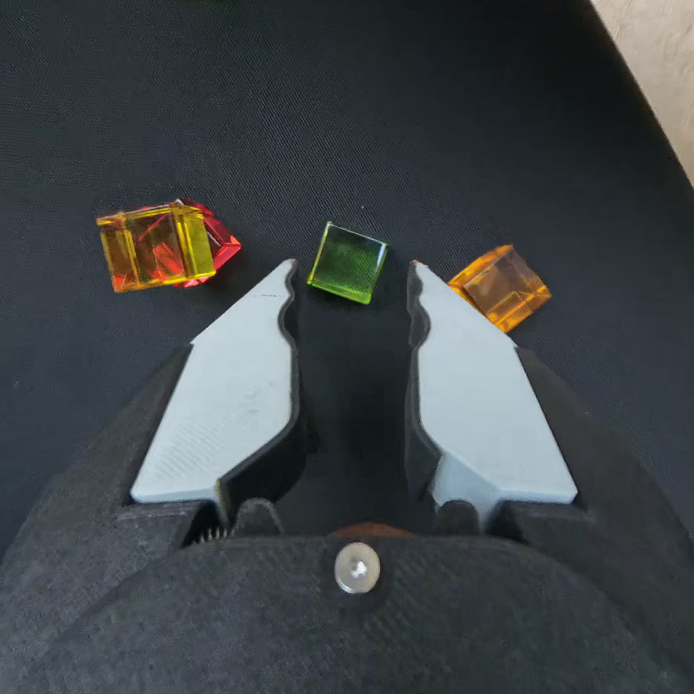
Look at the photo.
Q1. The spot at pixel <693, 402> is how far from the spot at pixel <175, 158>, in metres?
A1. 0.254 metres

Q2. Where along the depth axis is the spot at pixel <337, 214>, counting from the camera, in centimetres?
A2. 15.9 centimetres

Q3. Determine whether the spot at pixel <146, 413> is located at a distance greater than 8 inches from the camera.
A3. no

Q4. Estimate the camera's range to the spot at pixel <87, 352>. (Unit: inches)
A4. 6.7 inches

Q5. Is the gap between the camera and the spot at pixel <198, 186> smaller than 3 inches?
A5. no

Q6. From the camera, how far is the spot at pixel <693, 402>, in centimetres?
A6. 17.9 centimetres

